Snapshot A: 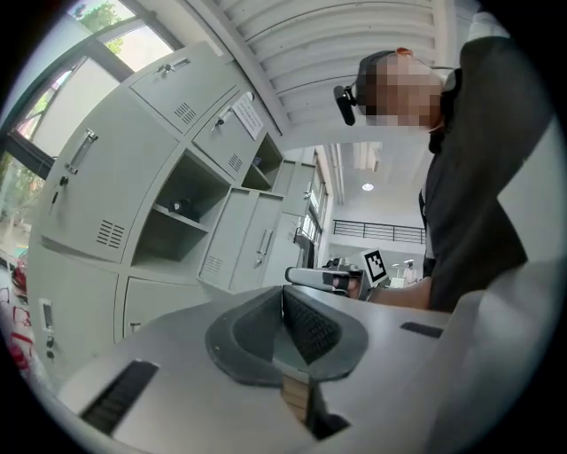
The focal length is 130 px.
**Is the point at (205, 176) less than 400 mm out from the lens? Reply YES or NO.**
NO

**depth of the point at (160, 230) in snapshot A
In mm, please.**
It's 618 mm away.

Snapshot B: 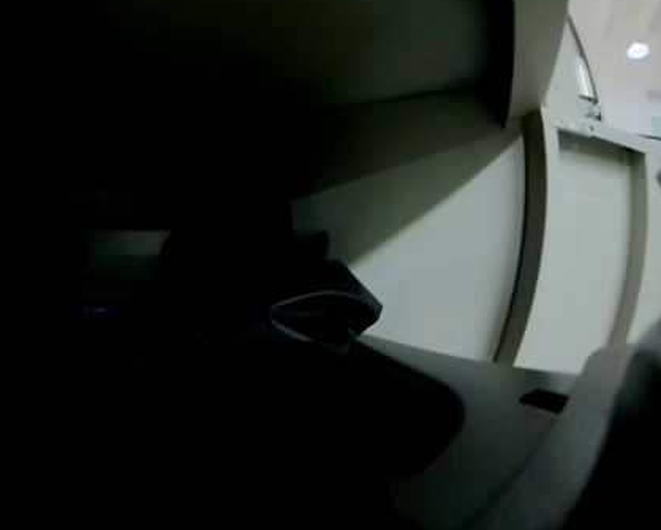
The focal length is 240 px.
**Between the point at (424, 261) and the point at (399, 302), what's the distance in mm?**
Around 42 mm.

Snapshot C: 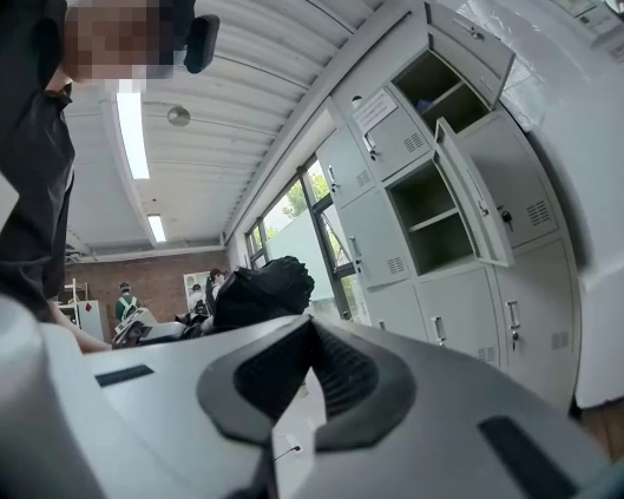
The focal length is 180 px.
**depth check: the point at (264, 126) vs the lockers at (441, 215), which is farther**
I'd go with the point at (264, 126).

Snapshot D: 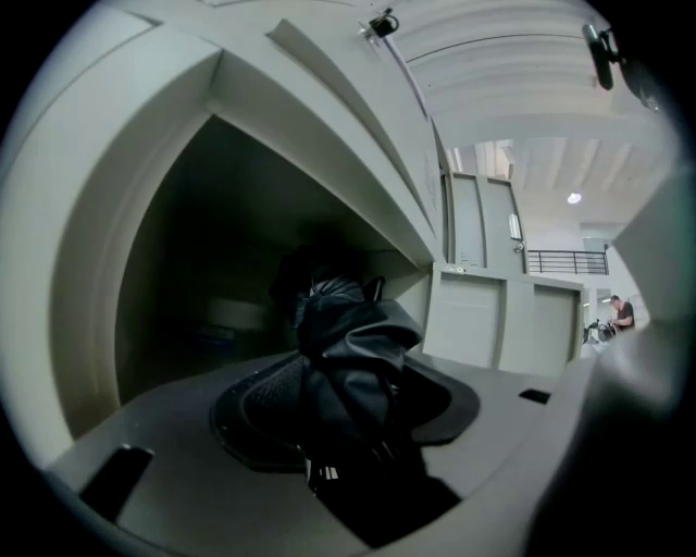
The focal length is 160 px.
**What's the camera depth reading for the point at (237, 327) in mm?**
Close to 358 mm.

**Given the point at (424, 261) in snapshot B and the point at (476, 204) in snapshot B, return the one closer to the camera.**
Closer: the point at (476, 204) in snapshot B

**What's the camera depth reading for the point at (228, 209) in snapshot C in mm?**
It's roughly 3679 mm from the lens.

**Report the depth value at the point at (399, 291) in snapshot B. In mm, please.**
Approximately 212 mm.

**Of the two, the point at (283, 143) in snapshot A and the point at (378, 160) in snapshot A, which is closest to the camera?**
The point at (283, 143) in snapshot A sits closer.

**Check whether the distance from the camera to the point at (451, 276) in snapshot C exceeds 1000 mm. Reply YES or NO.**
NO

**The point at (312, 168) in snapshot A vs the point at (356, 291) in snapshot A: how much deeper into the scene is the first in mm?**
Around 741 mm, I think.

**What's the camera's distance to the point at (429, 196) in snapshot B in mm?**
The camera is 182 mm from the point at (429, 196) in snapshot B.

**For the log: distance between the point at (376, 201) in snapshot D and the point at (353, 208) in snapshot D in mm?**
roughly 18 mm

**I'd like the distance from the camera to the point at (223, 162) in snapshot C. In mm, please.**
About 2305 mm from the camera.

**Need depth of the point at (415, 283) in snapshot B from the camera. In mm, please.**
206 mm from the camera.

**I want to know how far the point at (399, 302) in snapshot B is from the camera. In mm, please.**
I'd estimate 214 mm.

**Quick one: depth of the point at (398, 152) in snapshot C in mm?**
The point at (398, 152) in snapshot C sits about 674 mm away.

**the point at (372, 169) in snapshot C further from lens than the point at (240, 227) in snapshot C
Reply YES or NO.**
NO

